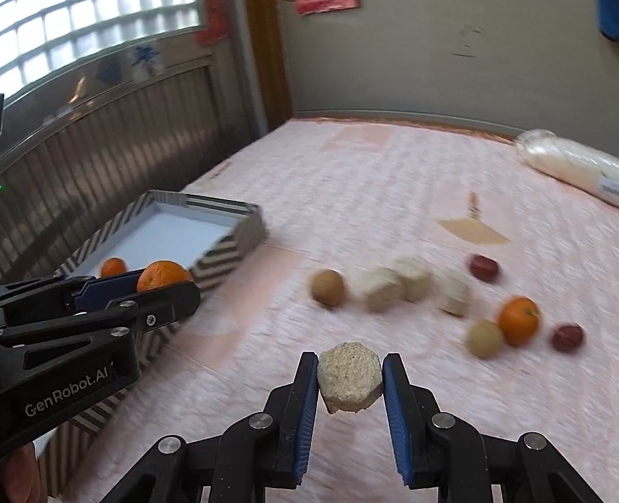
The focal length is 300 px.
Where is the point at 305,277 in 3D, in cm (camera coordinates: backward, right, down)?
(-25.4, -0.4, 2.1)

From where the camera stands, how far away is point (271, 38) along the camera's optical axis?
665mm

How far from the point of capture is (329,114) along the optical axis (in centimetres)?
77.8

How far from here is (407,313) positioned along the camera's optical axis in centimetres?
20.7

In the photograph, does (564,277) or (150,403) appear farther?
(564,277)

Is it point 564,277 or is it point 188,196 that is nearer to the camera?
point 564,277

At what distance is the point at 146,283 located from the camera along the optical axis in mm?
148

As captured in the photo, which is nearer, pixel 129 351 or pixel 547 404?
pixel 129 351

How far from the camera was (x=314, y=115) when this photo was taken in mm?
805

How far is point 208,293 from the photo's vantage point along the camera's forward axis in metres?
0.252

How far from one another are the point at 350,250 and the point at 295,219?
0.084 metres

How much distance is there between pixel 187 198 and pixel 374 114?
0.559 meters

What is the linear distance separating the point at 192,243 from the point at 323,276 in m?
0.179

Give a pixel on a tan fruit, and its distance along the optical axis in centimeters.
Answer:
[328, 287], 21.3 centimeters

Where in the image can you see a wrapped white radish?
(604, 180)

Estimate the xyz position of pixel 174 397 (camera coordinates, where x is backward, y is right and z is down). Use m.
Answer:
(-0.182, -0.098, 0.098)

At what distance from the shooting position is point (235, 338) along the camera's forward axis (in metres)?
0.215

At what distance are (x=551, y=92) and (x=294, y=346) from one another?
734 mm

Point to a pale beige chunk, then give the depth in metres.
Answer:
(350, 383), 0.104 metres

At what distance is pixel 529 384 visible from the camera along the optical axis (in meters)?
0.142
